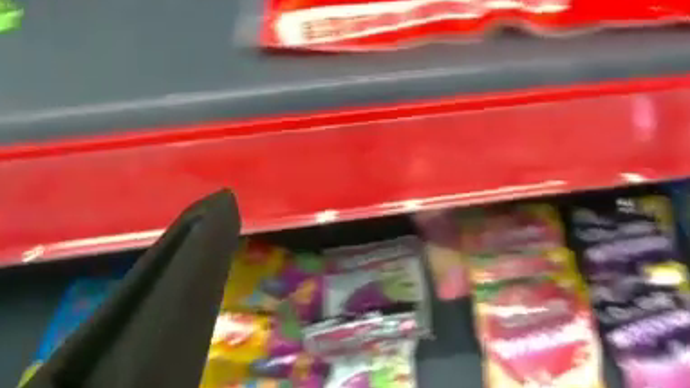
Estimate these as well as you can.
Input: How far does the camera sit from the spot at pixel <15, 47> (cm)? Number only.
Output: 24.3
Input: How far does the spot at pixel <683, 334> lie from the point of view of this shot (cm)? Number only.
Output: 54.4
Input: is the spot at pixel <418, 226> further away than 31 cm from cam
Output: yep
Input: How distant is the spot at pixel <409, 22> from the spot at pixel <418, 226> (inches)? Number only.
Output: 18.3
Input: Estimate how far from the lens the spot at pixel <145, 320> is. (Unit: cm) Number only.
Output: 9.5
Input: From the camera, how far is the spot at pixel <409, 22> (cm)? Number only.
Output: 22.0
